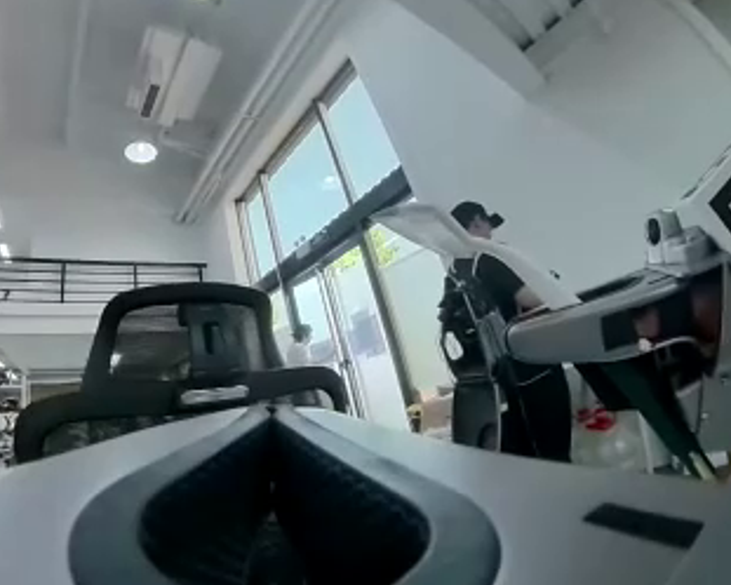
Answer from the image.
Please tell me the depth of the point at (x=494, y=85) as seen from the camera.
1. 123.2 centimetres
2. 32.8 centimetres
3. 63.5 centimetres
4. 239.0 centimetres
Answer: 4.
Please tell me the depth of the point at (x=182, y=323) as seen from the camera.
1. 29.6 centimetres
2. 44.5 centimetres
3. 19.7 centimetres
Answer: 2.
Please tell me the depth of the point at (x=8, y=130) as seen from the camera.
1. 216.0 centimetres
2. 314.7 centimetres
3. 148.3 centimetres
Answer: 2.
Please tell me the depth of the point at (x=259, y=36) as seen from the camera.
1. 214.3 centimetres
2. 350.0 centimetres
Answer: 2.
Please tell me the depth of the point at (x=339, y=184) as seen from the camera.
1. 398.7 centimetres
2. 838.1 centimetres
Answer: 1.
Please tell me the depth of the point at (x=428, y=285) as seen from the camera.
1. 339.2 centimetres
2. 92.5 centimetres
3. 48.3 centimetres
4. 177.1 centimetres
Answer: 1.
